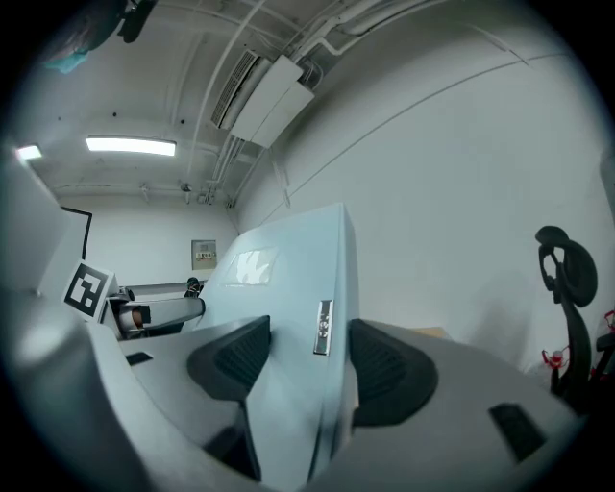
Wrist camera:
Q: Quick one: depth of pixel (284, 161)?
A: Around 167.8 centimetres.
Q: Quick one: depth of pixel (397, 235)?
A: Around 80.1 centimetres.
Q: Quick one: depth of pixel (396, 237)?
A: Around 80.6 centimetres.
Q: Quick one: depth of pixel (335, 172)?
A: Around 111.5 centimetres.
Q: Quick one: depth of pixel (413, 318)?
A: Around 70.7 centimetres.
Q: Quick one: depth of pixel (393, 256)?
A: Around 81.8 centimetres.
